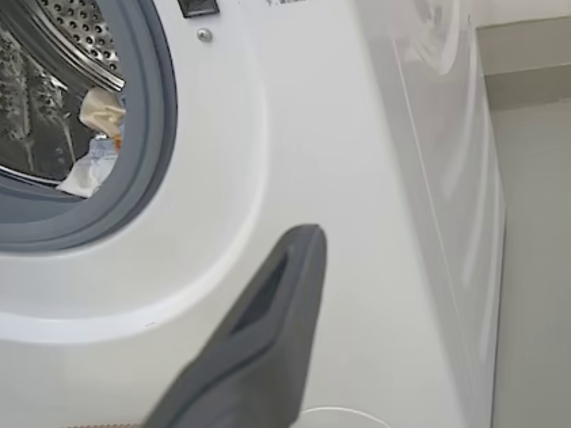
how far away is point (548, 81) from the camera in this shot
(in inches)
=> 41.8
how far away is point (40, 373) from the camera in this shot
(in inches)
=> 24.4
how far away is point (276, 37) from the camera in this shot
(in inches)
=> 14.4
